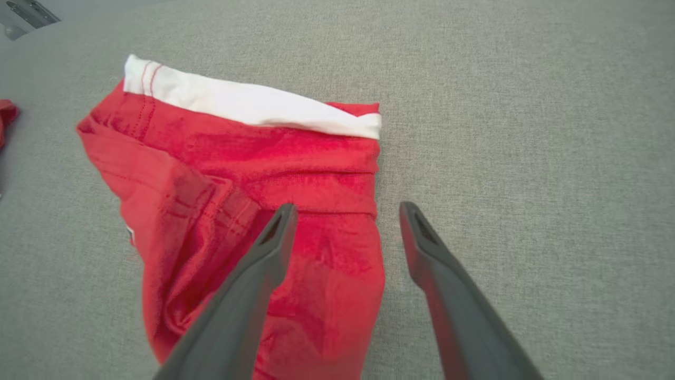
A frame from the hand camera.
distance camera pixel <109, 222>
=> ~210mm
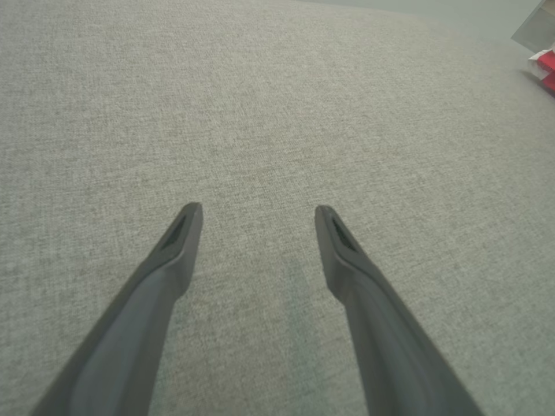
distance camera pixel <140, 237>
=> ~113mm
